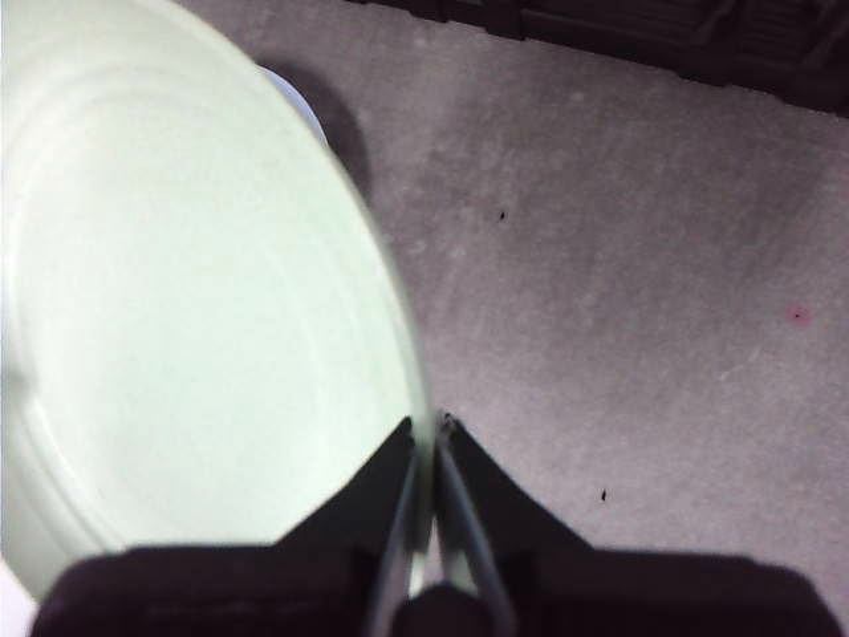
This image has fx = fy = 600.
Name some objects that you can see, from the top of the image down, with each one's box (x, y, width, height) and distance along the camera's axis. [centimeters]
1. black plastic crate: [374, 0, 475, 117]; 28.5 cm
2. white round dish: [260, 66, 68, 77]; 40.2 cm

